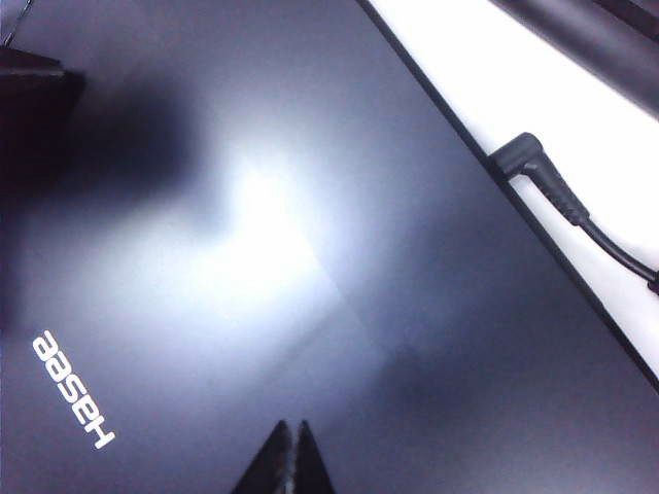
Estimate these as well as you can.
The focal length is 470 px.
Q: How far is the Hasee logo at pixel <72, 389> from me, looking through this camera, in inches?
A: 7.0 inches
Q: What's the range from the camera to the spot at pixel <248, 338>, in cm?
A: 16.5 centimeters
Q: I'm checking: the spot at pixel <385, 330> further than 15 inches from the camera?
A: no
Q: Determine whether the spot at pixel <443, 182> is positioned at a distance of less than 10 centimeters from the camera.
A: no
